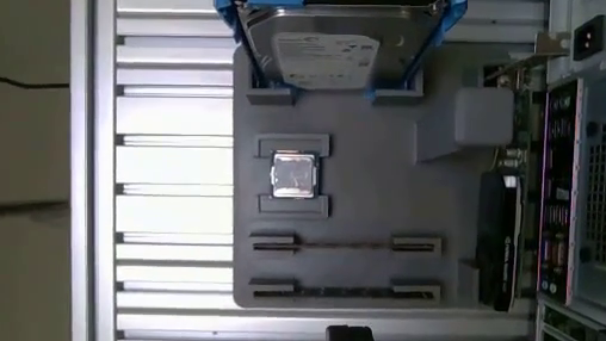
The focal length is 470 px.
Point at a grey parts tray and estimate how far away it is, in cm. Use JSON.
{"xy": [351, 209], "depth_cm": 36.9}
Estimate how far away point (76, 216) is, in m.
0.374
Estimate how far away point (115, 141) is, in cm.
37.6
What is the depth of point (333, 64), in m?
0.297
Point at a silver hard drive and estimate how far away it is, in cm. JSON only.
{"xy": [339, 41], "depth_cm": 25.5}
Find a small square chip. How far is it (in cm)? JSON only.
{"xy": [294, 174], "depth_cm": 35.7}
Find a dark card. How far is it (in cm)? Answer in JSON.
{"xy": [500, 231], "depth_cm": 30.3}
